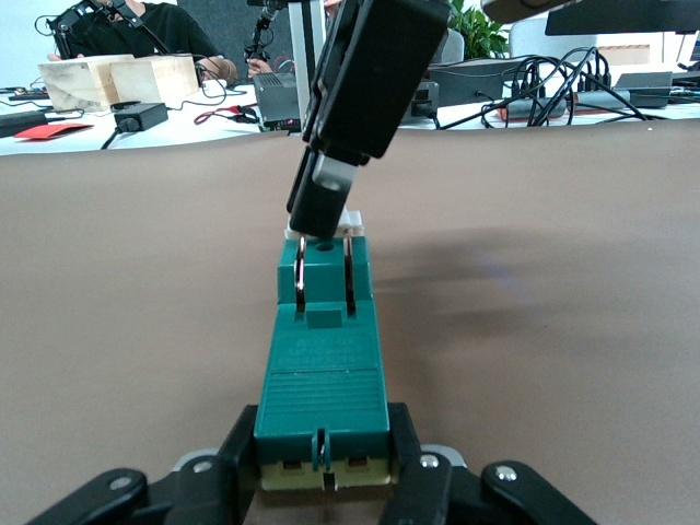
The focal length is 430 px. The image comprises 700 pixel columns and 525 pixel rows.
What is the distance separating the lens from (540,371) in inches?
7.19

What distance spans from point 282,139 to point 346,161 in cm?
42.6

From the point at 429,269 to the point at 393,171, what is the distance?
0.645 ft

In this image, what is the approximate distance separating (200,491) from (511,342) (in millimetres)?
150

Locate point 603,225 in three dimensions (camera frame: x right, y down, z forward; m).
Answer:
(0.179, -0.030, 0.302)

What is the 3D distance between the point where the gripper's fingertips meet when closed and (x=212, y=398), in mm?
52

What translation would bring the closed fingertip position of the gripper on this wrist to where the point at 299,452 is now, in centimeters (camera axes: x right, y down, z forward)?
(-0.6, -0.6, -3.7)

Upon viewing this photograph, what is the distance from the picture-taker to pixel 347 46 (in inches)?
6.30

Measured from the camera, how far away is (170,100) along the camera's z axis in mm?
915

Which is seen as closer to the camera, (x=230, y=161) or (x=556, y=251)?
(x=556, y=251)

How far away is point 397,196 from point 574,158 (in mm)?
215

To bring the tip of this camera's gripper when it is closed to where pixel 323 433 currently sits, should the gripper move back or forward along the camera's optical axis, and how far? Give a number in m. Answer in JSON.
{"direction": "back", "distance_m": 0.037}

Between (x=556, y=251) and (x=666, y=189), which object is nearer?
(x=556, y=251)

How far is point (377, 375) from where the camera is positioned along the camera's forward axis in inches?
5.67

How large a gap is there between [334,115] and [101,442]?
0.502 feet

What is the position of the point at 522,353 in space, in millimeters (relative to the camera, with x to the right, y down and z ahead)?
(77, 40, 193)

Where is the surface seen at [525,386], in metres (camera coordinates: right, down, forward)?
(0.072, 0.050, 0.176)

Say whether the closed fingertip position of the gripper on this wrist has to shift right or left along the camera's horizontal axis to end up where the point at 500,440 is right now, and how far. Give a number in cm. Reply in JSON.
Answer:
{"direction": "right", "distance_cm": 6.4}

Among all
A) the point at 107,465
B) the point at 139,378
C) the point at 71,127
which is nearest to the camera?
the point at 107,465

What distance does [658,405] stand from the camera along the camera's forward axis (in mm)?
164

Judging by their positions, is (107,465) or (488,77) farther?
(488,77)

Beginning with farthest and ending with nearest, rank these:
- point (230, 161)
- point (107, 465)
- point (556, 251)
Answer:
point (230, 161), point (556, 251), point (107, 465)

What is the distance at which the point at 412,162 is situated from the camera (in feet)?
1.49

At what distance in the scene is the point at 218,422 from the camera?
168mm

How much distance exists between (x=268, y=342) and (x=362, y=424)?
0.09m

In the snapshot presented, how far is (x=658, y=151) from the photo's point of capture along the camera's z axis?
0.45 metres

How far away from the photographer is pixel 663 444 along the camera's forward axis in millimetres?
149
